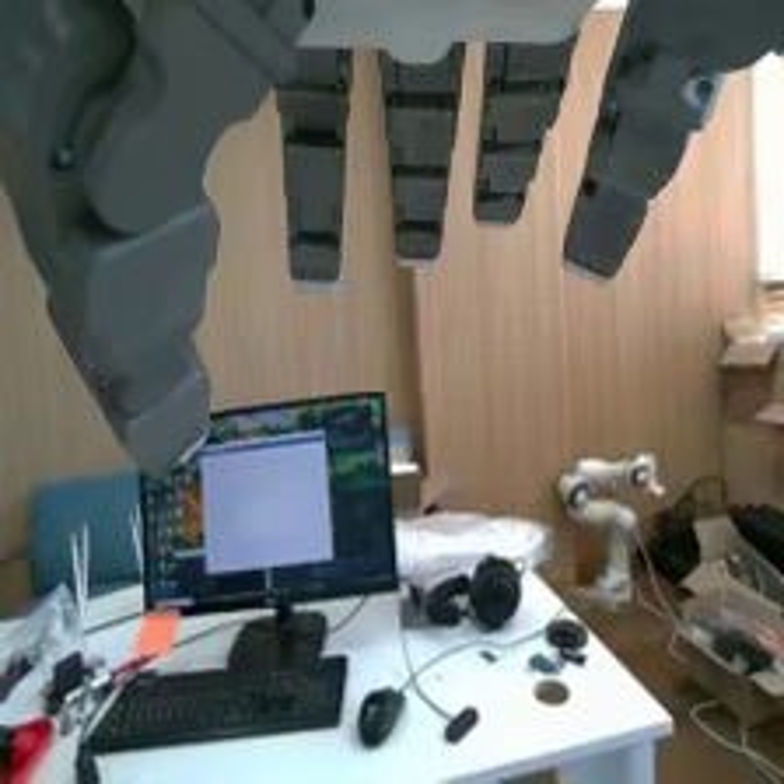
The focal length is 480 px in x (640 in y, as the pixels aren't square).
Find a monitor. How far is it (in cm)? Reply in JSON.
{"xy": [271, 509], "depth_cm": 102.4}
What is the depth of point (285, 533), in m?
1.02
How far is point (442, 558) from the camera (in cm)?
109.1
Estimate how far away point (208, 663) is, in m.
1.00
